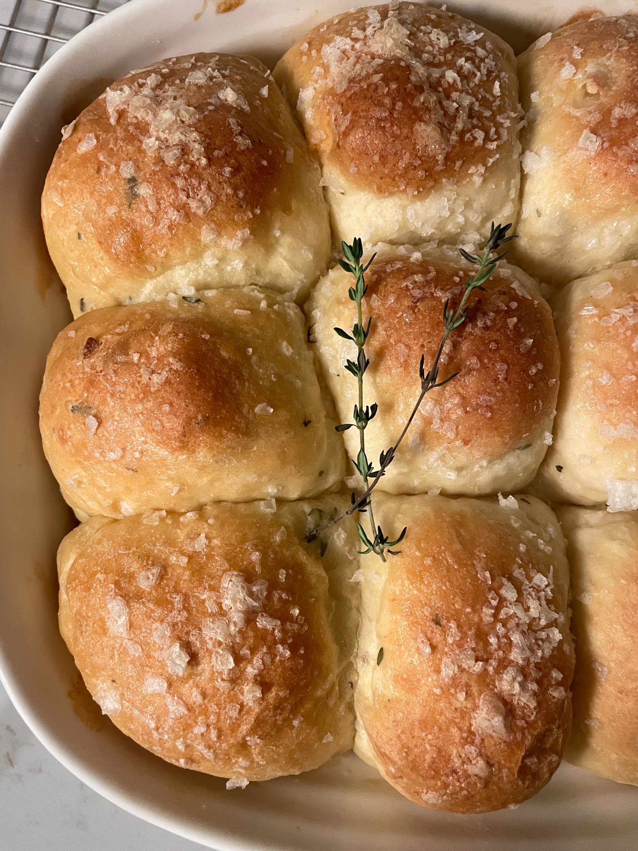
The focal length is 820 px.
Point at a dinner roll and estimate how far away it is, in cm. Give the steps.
Pixel: (465, 652)
Edges: (459, 810), (470, 501)
Size in pixels = √((470 − 459)² + (810 − 501)²) = 309 px
True size ≈ 7.5 cm
Depth = focal length × true size ÷ size in pixels = 820 × 7.5 ÷ 309 = 19.9 cm
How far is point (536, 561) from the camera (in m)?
0.206
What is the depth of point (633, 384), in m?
0.202
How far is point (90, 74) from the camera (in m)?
0.229
